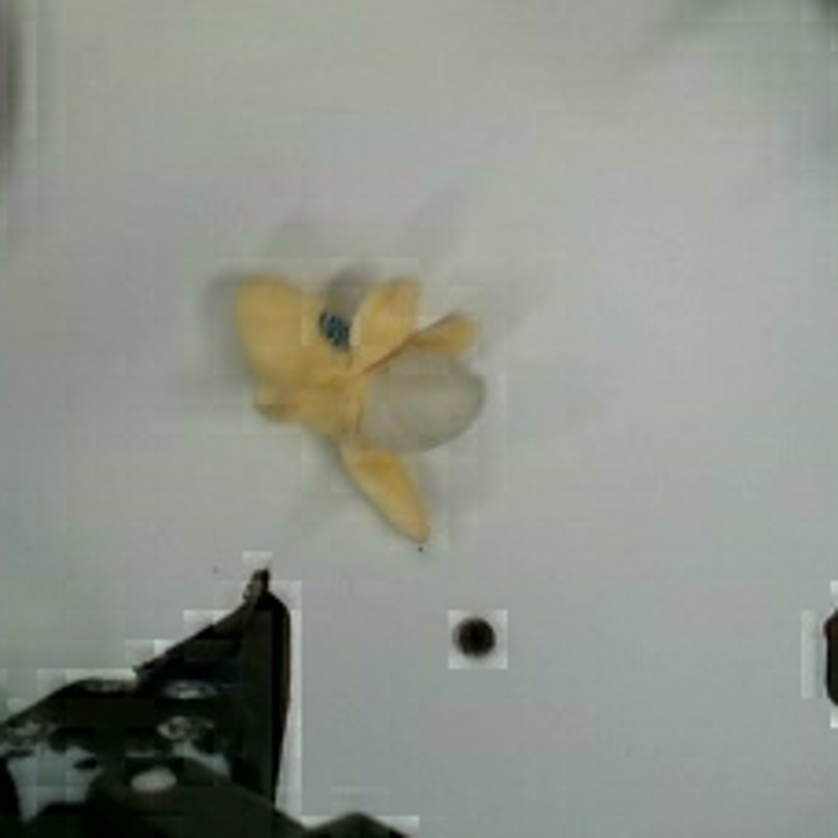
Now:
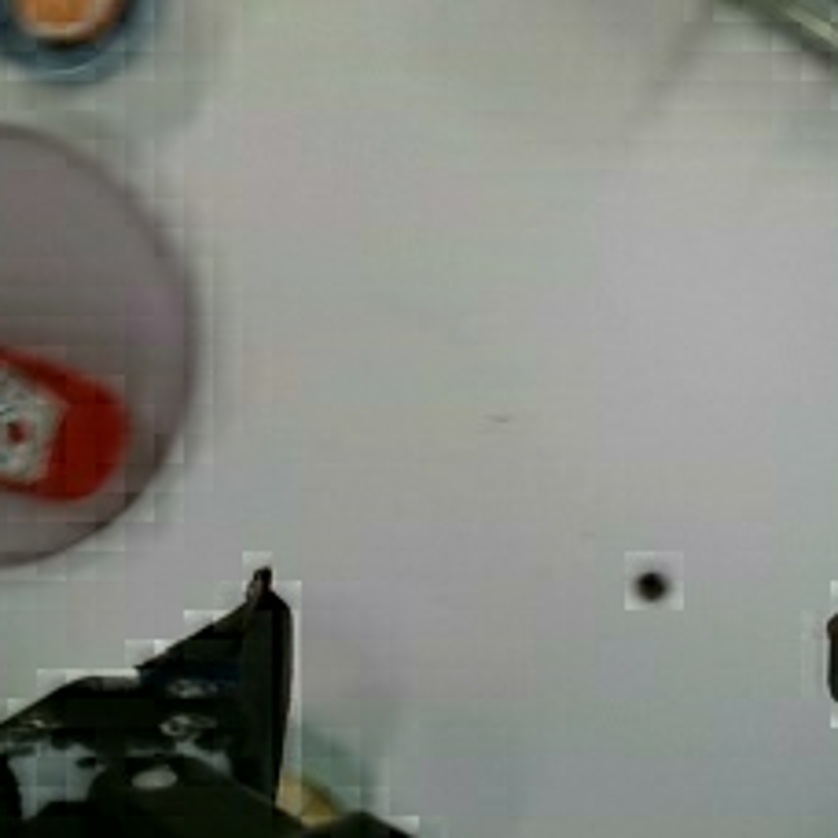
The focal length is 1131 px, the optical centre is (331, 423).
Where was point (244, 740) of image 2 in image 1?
on the gripper
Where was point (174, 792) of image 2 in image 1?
on the gripper
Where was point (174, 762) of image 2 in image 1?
on the gripper
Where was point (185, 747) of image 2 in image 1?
on the gripper
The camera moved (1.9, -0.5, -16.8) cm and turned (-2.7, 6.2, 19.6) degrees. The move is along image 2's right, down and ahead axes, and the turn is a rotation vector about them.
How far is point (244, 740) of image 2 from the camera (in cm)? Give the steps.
In image 1: it moves with the camera, so can't triangulate
Estimated depth ≈ 11.3 cm
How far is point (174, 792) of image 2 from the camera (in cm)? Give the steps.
In image 1: it moves with the camera, so can't triangulate
Estimated depth ≈ 9.9 cm
